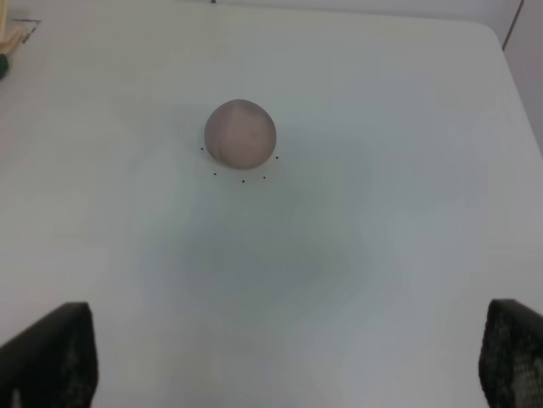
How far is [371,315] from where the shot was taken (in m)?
0.401

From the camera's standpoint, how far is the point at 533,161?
50.5 centimetres

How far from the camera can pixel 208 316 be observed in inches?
15.77

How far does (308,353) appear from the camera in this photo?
381 millimetres

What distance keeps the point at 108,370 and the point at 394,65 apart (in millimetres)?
456

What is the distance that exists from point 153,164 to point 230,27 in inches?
10.16

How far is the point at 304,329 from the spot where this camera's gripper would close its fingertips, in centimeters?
28.2

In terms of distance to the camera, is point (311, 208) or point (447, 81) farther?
point (447, 81)

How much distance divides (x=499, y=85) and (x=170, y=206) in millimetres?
392

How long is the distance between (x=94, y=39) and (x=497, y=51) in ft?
1.634

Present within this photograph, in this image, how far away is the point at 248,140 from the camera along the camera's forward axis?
0.461m

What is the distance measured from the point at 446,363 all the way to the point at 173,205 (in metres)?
0.265

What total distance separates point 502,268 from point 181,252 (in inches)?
10.61

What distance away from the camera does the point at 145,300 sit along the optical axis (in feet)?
1.342

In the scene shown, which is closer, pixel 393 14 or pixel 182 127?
pixel 182 127

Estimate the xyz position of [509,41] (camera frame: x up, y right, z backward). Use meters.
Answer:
(0.224, 0.325, -0.699)

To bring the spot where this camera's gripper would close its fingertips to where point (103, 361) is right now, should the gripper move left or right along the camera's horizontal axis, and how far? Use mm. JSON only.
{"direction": "left", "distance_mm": 126}

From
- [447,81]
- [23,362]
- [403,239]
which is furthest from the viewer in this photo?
[447,81]

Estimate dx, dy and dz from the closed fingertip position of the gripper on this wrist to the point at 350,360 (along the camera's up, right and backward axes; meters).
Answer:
(-0.082, 0.055, -0.258)

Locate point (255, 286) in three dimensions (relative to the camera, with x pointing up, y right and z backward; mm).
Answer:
(-64, -11, -418)

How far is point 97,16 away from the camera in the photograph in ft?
2.256

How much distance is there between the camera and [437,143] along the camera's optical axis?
0.524 metres

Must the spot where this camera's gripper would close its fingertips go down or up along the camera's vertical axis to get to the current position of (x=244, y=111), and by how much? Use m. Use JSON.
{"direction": "up", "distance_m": 0.116}

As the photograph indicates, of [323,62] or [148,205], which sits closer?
[148,205]

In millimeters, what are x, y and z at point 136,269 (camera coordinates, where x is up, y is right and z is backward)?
(-51, -112, -428)

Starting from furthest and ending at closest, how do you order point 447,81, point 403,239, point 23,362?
point 447,81
point 403,239
point 23,362

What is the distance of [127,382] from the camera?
36.7 centimetres
